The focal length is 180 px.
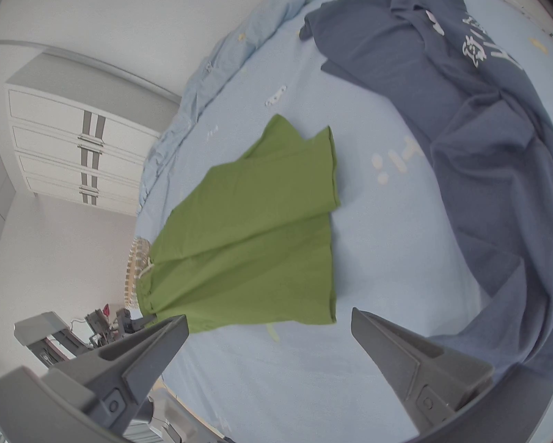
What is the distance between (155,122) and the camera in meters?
1.129

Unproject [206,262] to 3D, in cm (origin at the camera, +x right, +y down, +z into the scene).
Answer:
(-10.8, 6.3, 26.0)

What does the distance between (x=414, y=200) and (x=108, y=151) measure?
1909 mm

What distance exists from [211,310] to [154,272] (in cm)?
26.1

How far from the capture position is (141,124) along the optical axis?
101.9 centimetres

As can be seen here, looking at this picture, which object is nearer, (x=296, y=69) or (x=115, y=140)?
(x=296, y=69)

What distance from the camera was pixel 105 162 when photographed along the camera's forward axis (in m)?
1.178

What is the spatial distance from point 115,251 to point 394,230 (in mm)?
3074

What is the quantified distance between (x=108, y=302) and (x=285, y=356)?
336.5 cm

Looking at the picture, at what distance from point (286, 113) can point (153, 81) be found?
174.2cm

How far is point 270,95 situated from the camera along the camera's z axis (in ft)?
0.972

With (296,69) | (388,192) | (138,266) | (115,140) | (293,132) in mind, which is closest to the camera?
(388,192)

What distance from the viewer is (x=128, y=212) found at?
1.976 meters

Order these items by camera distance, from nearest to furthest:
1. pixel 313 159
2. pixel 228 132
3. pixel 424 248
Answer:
pixel 424 248, pixel 313 159, pixel 228 132

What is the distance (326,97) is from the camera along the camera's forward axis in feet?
0.685

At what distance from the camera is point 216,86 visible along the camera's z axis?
19.98 inches

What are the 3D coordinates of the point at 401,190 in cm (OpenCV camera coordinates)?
(10.4, -2.7, 13.2)

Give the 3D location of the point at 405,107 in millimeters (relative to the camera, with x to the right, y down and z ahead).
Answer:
(122, -107, 130)

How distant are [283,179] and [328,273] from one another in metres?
0.111

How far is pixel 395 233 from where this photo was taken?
12.8cm

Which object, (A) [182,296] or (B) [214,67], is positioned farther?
(B) [214,67]

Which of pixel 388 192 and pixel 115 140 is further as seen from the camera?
pixel 115 140

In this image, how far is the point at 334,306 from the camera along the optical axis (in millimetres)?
134
